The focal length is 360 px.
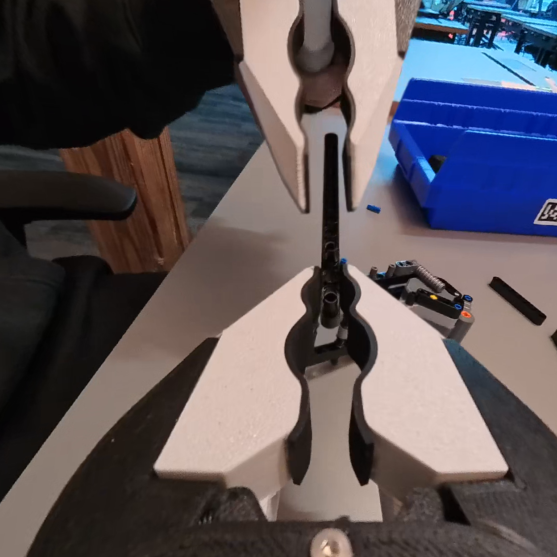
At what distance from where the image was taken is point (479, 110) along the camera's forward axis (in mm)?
462

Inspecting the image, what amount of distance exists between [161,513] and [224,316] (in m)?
0.21

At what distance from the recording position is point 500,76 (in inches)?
38.66

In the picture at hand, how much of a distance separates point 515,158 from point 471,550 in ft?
1.15

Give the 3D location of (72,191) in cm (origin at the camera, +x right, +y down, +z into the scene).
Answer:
(-22.9, -9.7, 46.1)

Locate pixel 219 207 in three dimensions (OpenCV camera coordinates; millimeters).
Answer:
(-56, -72, 392)

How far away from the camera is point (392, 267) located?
24.2 cm

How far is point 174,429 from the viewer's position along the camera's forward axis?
73mm

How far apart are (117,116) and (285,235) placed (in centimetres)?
15.9

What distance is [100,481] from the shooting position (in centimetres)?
6.5

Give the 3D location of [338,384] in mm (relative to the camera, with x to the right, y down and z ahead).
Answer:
(39, 67, 218)

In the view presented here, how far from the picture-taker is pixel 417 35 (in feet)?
7.84

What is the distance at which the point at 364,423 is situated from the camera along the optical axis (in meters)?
0.07

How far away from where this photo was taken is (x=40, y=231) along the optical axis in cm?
167.7

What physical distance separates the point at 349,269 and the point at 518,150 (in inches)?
10.95

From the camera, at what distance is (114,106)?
0.29 metres
